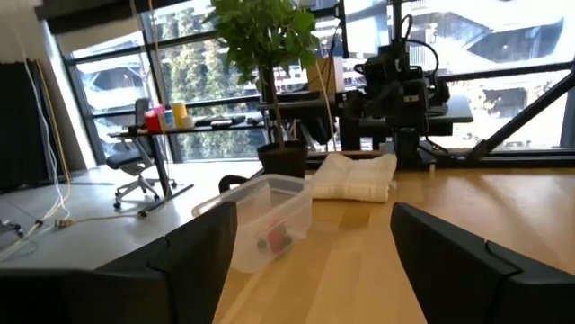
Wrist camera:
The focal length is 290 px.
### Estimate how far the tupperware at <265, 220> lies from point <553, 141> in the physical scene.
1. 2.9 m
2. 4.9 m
1

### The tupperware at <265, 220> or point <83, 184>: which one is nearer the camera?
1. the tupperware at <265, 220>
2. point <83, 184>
1

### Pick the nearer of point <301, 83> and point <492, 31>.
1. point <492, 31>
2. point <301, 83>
2

